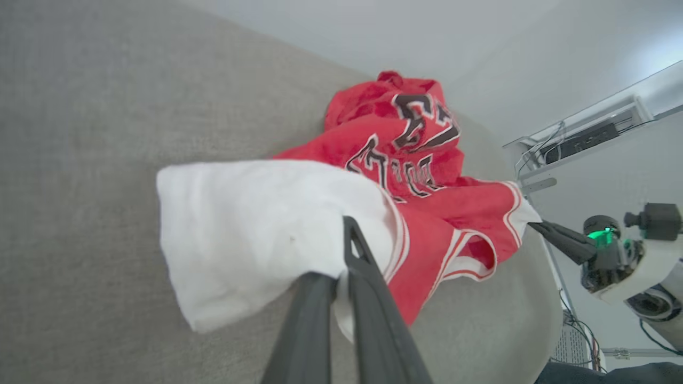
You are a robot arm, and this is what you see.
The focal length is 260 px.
Prompt: Which is farther from the spot the photo was taken from, point (50, 201) or point (302, 100)?
Response: Point (302, 100).

Prompt: the depth at point (147, 234)?
Response: 15 cm.

Prompt: How far does point (364, 26) lie from the point of view of this shot?
Response: 43 cm.

Prompt: dist point (125, 258) to point (364, 26)?
Response: 44 cm.

Prompt: Would point (125, 258) be more than 20 cm from the camera in this shot?
Response: No.

Prompt: How far away does point (114, 199) sit from the point where this was shot?
Response: 15 cm.

